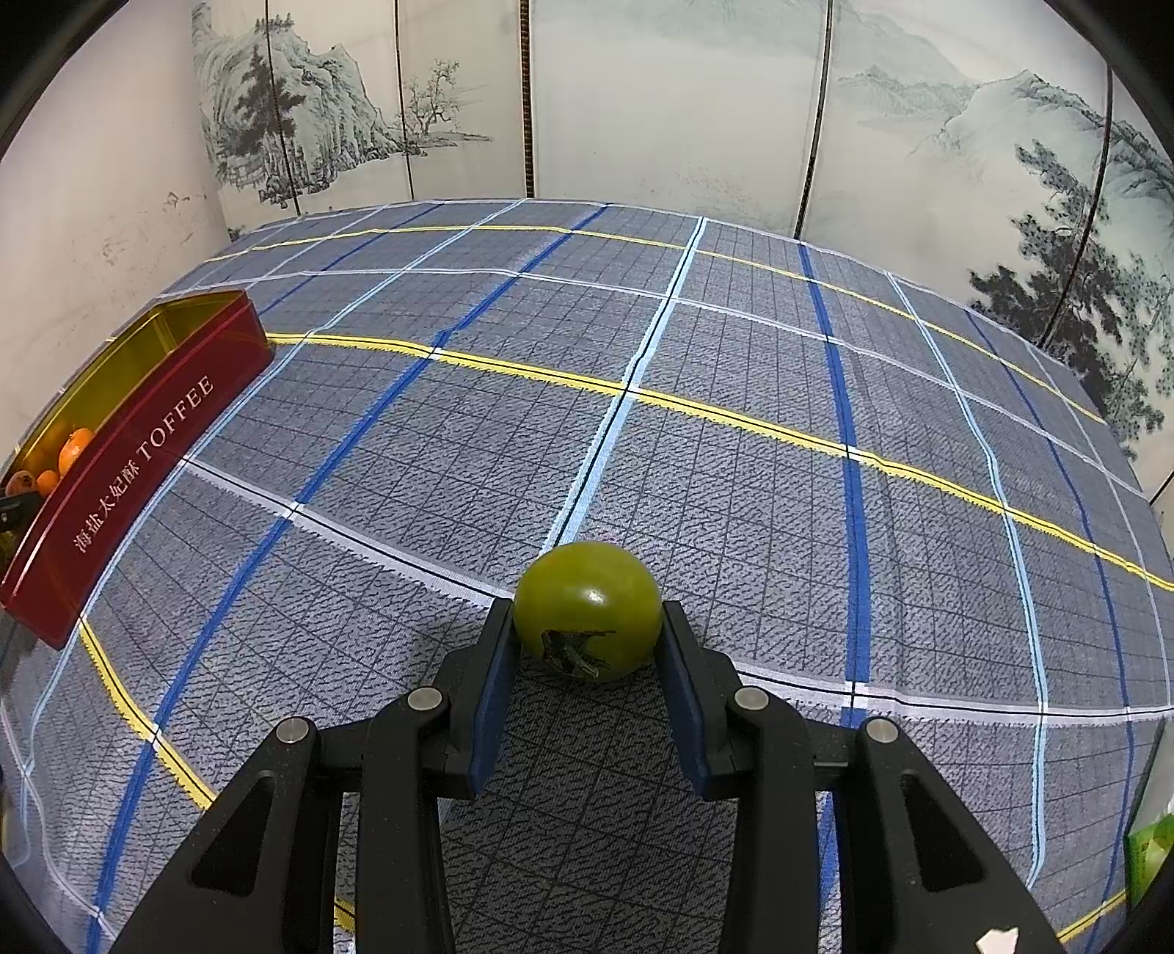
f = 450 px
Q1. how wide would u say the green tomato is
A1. 3.6 cm

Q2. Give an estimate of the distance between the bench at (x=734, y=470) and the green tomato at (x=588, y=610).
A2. 9.5 cm

